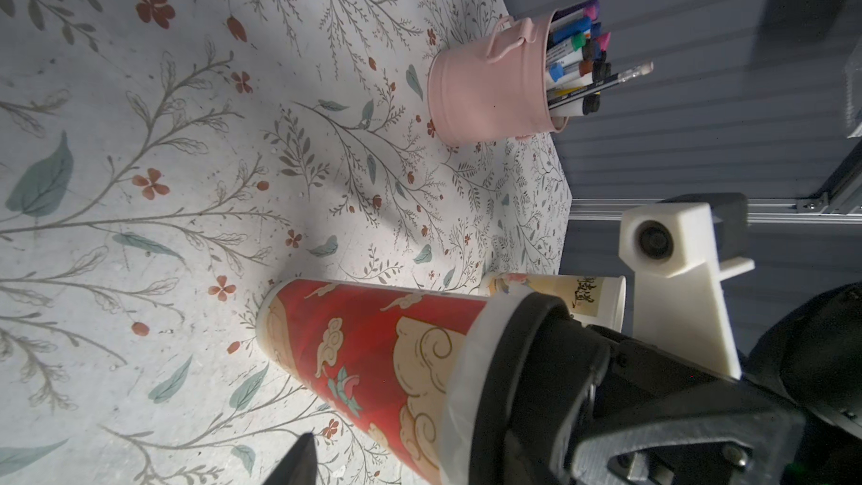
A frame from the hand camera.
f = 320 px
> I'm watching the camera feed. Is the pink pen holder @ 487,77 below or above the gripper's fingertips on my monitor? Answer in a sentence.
In the 2D image, the pink pen holder @ 487,77 is above the gripper's fingertips.
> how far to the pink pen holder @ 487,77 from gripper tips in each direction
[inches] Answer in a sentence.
Measured from the fingertips in the gripper frame, the pink pen holder @ 487,77 lies 2.9 in to the right, 3.9 in up and 10.3 in forward.
